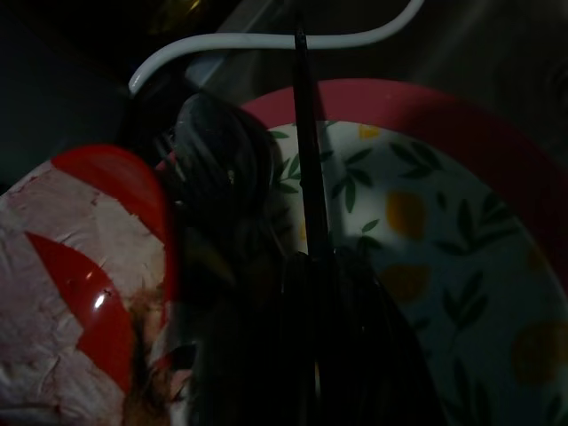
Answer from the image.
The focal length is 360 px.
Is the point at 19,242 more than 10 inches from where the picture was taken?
no
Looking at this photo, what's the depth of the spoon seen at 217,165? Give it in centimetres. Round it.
around 15 centimetres
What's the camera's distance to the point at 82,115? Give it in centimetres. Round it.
around 24 centimetres
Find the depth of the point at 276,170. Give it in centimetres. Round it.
around 16 centimetres
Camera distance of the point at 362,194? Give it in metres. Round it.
around 0.14 metres
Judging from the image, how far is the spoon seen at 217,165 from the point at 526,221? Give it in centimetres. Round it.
around 11 centimetres
